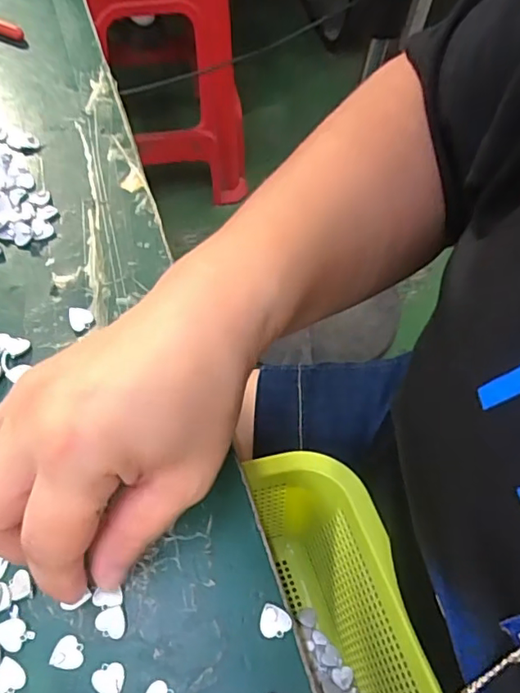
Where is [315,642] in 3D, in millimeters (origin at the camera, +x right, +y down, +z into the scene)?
(33, 175, 305)

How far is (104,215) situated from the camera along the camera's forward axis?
1.038ft

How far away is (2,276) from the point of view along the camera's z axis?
28.8cm

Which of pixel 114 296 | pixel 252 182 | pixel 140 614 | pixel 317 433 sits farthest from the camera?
pixel 252 182

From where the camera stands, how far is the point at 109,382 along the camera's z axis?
0.16 m

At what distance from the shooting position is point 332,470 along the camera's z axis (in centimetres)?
30.3

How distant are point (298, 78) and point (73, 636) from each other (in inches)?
62.77

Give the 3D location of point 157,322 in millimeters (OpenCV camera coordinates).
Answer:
(-36, -8, 188)

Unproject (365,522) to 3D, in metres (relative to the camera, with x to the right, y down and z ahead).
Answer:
(0.056, 0.095, 0.288)

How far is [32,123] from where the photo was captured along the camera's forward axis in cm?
34.7

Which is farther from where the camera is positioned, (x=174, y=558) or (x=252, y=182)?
(x=252, y=182)

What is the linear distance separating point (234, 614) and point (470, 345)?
0.13m

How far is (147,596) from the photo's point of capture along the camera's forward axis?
0.20 metres

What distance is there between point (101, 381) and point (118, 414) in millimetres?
13

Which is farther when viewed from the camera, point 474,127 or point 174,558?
point 474,127

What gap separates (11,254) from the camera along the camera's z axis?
29.6cm

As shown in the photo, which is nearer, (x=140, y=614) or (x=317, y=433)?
(x=140, y=614)

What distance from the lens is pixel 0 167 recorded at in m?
0.33

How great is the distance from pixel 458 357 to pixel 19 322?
20.7cm

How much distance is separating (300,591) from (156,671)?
0.510 feet

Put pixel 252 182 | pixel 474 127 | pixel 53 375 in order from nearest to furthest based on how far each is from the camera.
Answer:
pixel 53 375 → pixel 474 127 → pixel 252 182

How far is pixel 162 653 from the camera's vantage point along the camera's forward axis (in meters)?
0.19

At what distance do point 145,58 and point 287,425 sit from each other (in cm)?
128.6
